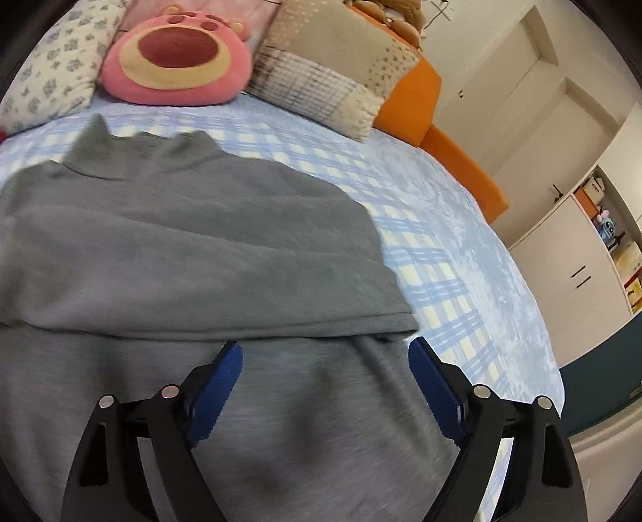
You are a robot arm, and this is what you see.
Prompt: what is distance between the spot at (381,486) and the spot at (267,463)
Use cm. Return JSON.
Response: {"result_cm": 8.5}

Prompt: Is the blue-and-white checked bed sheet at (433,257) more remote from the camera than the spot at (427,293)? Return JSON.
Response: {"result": true}

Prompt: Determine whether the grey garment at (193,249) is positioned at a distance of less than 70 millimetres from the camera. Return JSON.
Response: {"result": false}

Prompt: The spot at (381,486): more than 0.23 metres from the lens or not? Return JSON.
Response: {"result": false}

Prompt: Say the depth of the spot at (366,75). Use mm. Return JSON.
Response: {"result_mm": 444}

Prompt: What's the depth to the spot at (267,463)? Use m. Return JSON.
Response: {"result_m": 0.107}

